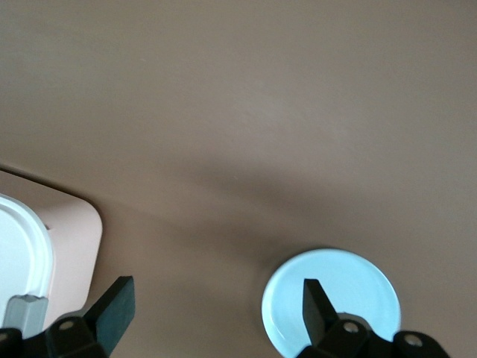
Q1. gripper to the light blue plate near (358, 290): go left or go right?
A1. right

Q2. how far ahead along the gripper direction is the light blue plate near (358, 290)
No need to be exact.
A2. around 9 in

